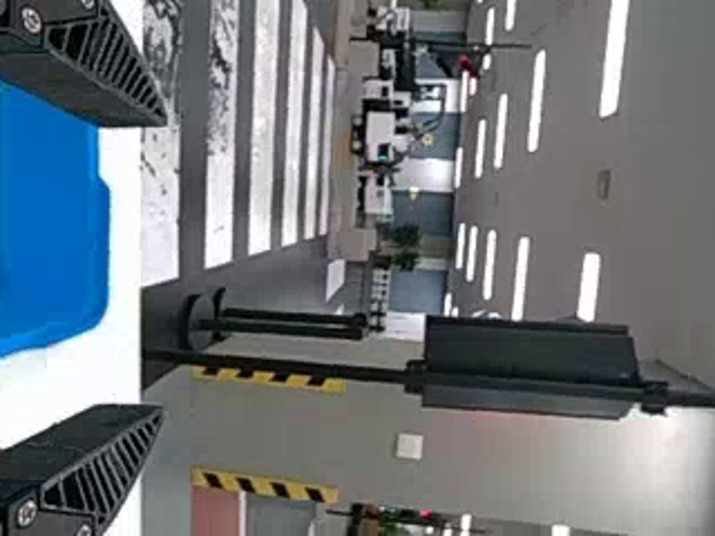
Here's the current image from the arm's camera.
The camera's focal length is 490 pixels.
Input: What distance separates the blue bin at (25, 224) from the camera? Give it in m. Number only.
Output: 0.38
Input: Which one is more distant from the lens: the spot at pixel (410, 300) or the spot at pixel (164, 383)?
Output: spot at pixel (410, 300)
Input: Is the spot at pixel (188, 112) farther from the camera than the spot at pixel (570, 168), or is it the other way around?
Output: spot at pixel (570, 168)
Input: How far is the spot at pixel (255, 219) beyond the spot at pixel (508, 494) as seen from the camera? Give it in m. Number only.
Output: 1.01
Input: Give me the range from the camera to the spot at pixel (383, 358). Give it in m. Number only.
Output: 2.70
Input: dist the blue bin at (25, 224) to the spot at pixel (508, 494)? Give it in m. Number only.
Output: 2.55
